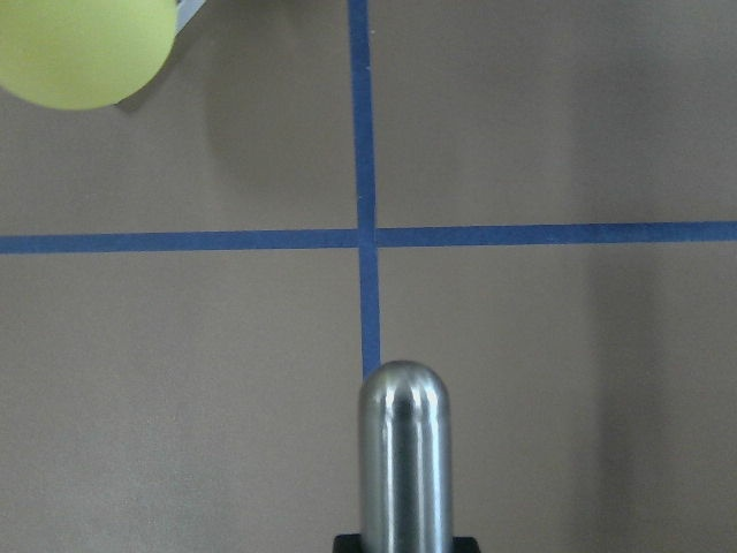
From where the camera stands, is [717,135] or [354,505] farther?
[354,505]

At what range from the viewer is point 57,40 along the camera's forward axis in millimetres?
182

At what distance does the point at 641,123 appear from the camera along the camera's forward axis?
10.22 inches

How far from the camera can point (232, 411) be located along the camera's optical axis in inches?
11.60

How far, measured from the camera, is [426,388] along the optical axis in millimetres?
130

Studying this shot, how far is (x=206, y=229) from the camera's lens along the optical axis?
283 millimetres

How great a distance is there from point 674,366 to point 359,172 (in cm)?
18.9

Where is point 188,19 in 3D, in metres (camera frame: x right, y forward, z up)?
(-0.091, 0.268, 0.130)

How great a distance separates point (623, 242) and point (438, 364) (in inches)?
4.39

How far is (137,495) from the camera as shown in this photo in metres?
0.305

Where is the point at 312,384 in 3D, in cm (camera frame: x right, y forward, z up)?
(-3.1, 28.9, -5.6)

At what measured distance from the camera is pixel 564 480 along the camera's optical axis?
0.283 meters

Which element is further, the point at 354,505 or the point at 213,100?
the point at 354,505

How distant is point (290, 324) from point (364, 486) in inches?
6.52

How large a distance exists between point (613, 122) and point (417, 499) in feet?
0.713

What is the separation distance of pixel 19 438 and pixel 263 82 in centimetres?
24.4

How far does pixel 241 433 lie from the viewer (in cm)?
29.6

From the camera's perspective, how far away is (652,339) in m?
0.273

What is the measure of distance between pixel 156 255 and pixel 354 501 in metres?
0.172

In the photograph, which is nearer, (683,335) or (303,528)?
(683,335)

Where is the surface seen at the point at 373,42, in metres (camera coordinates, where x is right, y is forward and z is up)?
(0.002, 0.264, 0.117)
